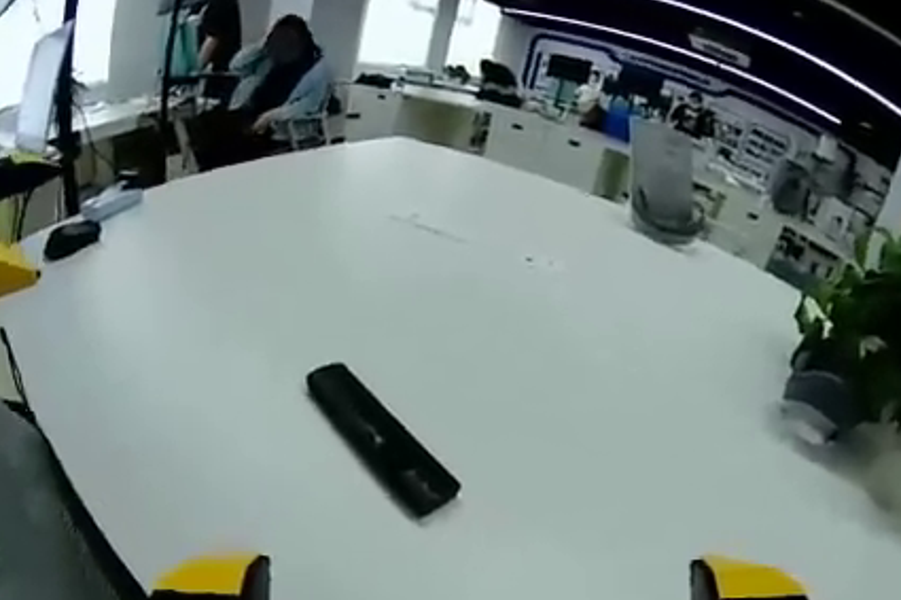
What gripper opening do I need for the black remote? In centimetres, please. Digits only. 3.9
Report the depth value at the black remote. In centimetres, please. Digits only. 29.8
